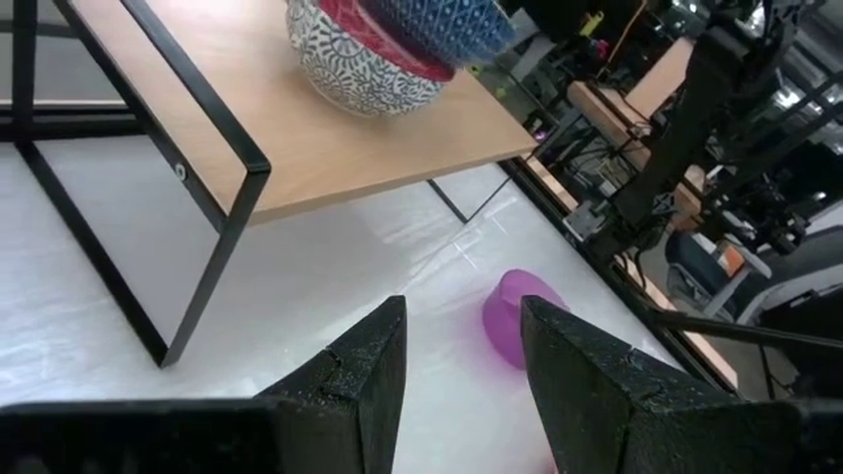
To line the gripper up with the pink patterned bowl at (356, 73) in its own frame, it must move 2.5 inches up.
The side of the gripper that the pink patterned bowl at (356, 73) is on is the left.
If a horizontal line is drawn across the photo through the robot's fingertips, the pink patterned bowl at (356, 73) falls above it.
